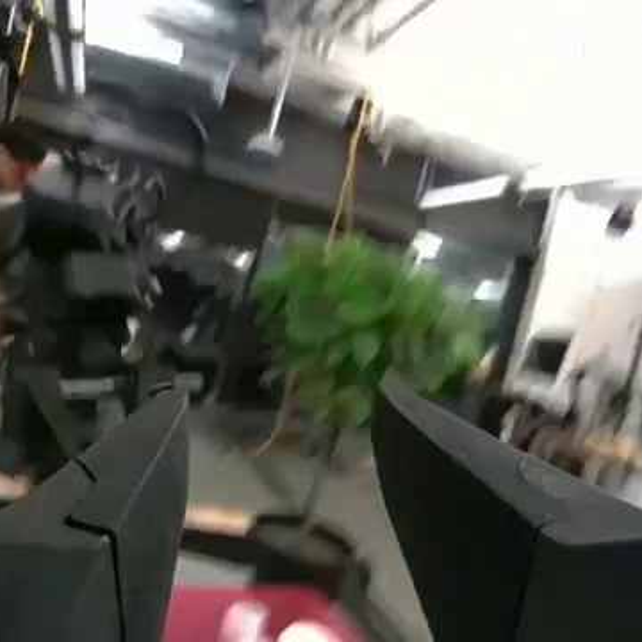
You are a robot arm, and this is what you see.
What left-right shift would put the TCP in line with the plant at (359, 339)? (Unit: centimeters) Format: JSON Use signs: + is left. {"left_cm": -9.2}
